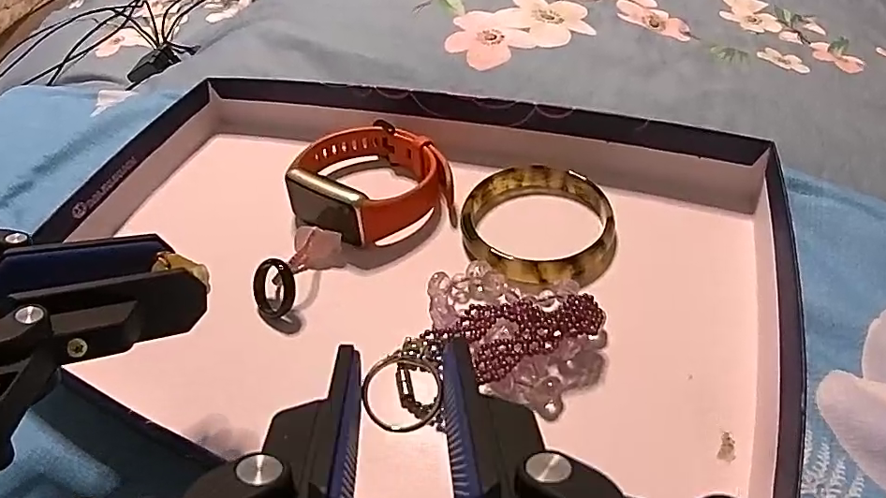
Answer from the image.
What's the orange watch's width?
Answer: 0.069 m
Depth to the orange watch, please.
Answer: 0.229 m
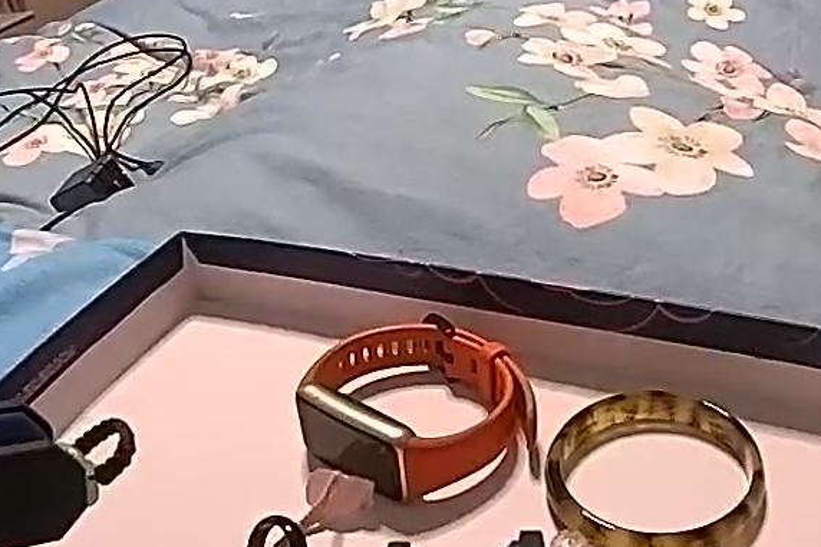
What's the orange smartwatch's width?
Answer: 0.069 m
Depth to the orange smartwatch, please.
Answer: 0.248 m
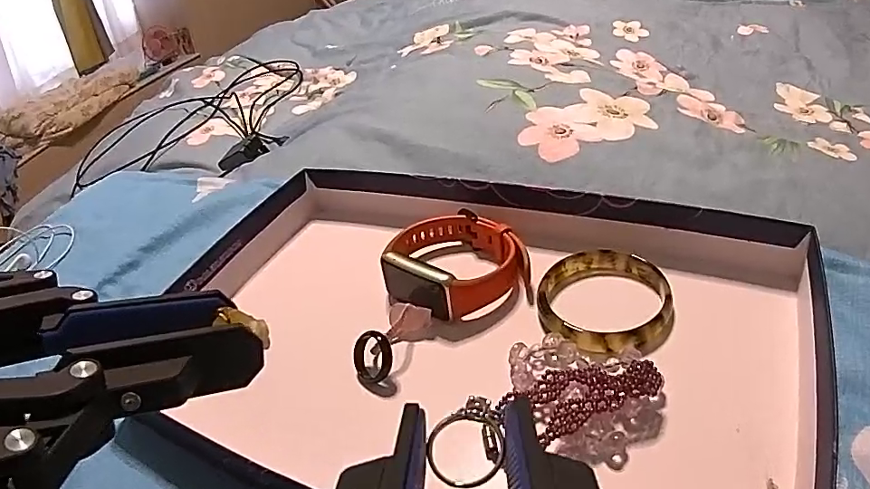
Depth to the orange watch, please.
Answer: 0.255 m
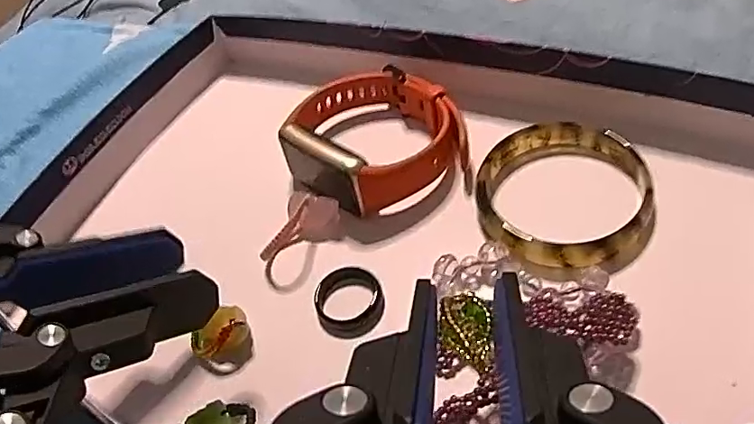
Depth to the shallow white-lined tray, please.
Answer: 0.160 m
